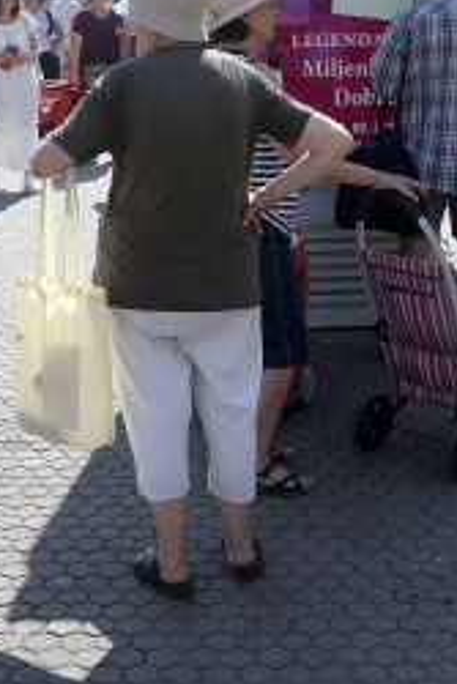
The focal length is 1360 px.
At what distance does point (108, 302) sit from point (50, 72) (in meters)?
11.3

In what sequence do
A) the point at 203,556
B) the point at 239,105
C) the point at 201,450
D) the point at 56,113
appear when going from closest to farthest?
1. the point at 239,105
2. the point at 203,556
3. the point at 201,450
4. the point at 56,113

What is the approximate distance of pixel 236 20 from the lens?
4315 mm

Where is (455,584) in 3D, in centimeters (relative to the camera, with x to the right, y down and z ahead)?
(69, 73, 411)

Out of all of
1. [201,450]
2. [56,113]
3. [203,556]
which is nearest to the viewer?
[203,556]

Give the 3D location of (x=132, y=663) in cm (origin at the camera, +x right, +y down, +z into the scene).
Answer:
(-26, 86, 370)

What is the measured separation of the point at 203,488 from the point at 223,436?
3.36 feet

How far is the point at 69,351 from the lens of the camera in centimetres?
394

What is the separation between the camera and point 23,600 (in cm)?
411

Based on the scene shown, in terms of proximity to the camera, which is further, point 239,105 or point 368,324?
point 368,324

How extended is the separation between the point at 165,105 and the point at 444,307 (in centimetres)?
169

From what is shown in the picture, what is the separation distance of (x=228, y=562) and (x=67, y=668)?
71 cm

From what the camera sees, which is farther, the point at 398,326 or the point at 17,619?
the point at 398,326

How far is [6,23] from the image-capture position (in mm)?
11664

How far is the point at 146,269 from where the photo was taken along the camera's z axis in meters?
3.74

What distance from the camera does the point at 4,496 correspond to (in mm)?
4966

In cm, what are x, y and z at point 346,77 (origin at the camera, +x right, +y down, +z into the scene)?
(58, -130, 664)

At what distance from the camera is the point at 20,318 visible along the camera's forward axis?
4019mm

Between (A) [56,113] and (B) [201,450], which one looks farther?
(A) [56,113]

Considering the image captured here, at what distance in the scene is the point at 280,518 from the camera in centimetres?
469

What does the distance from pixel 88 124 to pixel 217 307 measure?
0.61 metres

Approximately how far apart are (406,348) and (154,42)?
1.89m

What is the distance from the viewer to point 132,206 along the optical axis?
12.2 feet
